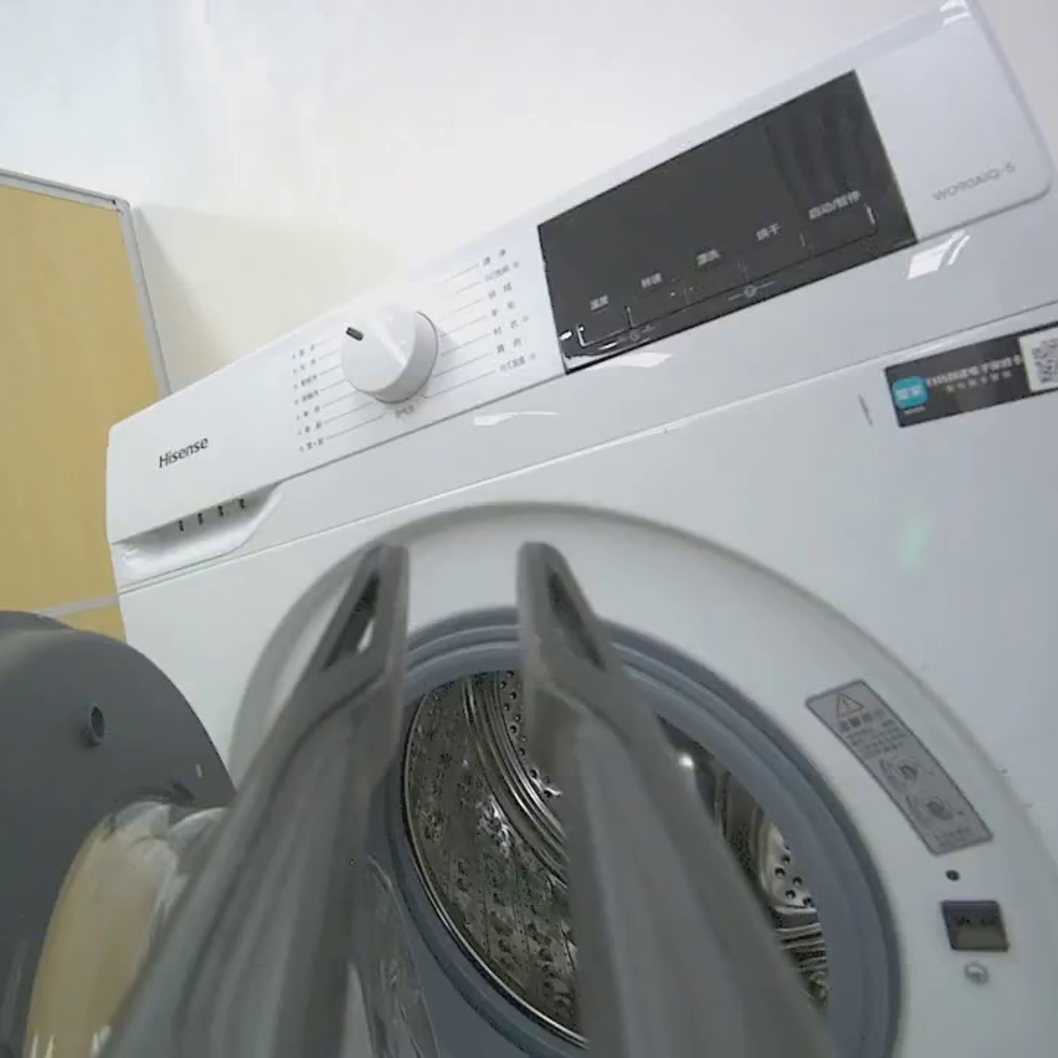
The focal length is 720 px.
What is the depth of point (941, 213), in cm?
26.7
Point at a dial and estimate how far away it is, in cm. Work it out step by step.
Position in the image: (388, 354)
Opposite edges: (376, 399), (400, 303)
Span in pixels = sqrt((400 - 376)**2 + (399 - 303)**2) = 99 px
Actual span ~ 5.4 cm
Depth = focal length * actual span / span in pixels = 720 * 5.4 / 99 = 39.3 cm
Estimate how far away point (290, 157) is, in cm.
93.8
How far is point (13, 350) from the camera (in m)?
0.98
